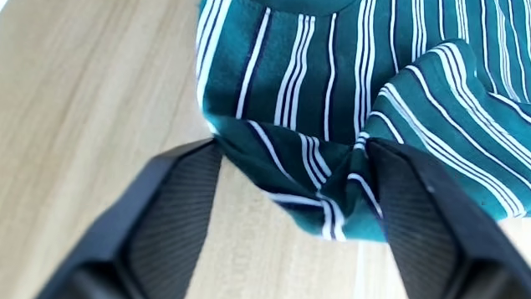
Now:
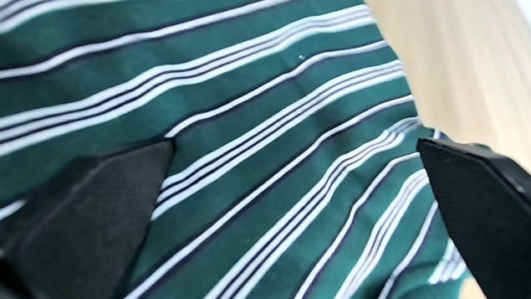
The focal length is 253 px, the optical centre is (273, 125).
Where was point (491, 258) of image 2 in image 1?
on the gripper
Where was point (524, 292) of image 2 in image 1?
on the gripper
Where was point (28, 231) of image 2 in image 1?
on the gripper
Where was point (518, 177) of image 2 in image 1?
on the gripper
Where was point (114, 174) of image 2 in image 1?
on the gripper
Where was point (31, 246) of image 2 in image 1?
on the gripper
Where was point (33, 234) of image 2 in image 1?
on the gripper
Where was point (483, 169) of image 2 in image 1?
on the gripper
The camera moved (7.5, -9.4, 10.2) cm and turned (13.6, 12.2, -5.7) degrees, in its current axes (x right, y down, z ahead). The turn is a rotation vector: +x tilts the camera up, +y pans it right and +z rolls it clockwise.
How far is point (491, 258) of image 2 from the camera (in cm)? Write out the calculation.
Match in image 1: it moves with the camera, so can't triangulate
Depth by eye ≈ 6.0 cm
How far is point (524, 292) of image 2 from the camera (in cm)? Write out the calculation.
Match in image 1: it moves with the camera, so can't triangulate
Depth by eye ≈ 5.2 cm
